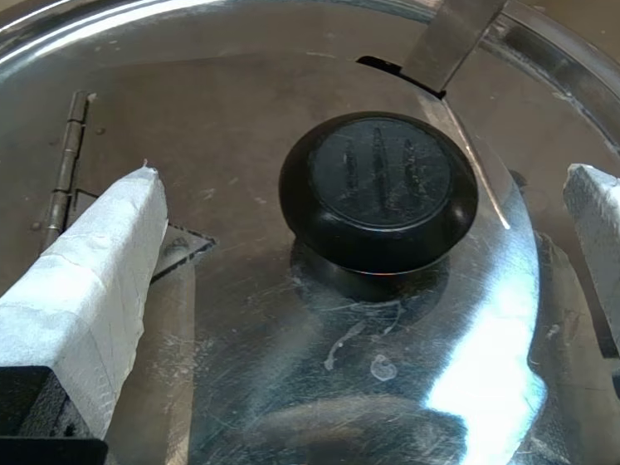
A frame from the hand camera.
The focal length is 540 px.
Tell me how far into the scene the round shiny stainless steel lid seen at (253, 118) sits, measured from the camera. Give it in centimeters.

Roughly 15.5 cm

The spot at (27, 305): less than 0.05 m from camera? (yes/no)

No

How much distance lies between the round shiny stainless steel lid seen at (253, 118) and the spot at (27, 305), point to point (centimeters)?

Roughly 8.8 cm

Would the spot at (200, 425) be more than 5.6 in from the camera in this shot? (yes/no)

No

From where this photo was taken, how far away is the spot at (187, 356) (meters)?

Roughly 0.120 m

